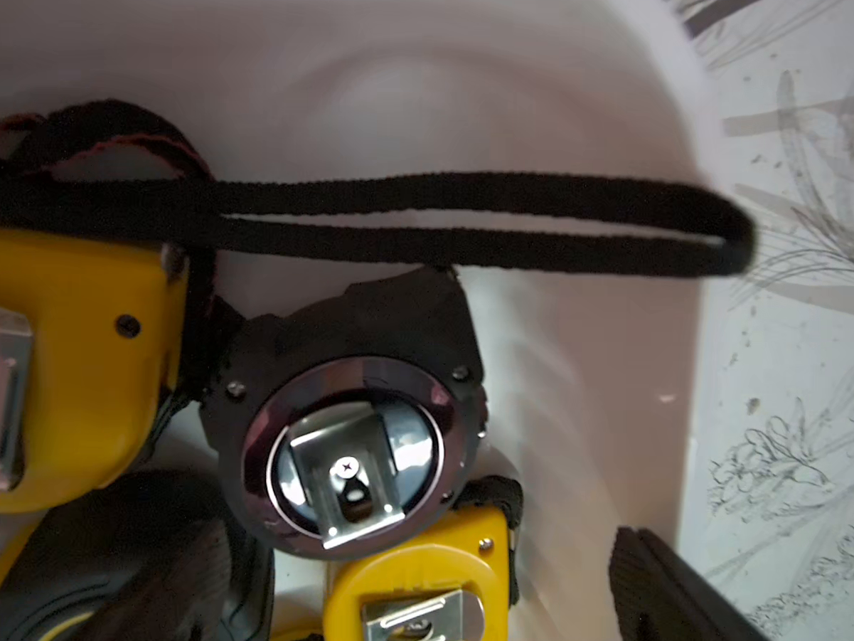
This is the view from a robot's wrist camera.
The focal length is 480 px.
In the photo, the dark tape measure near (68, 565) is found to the left of the gripper.
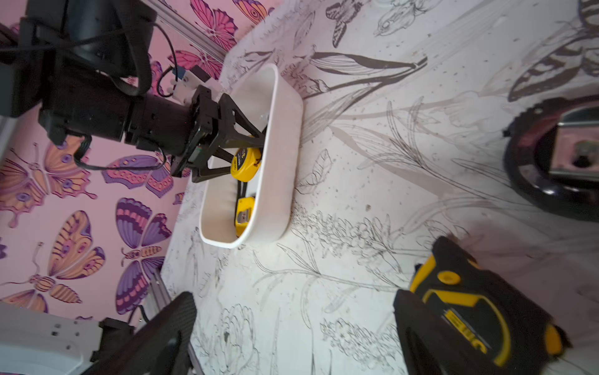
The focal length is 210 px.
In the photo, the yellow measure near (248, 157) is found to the left of the gripper.
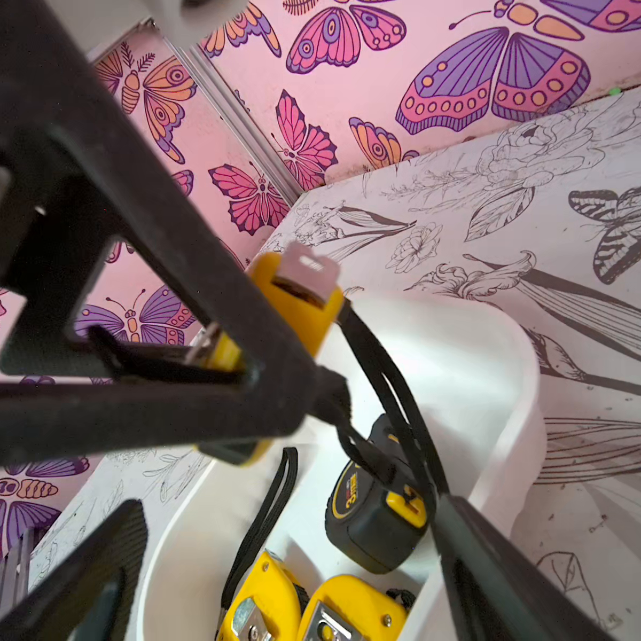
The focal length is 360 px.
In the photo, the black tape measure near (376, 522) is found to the right of the gripper.
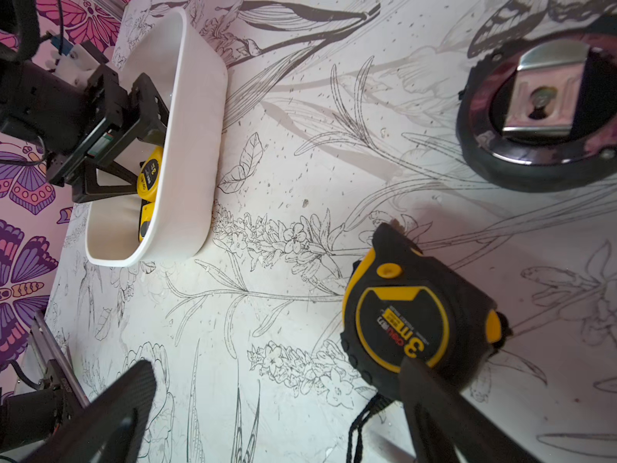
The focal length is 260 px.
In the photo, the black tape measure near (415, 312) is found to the right of the gripper.
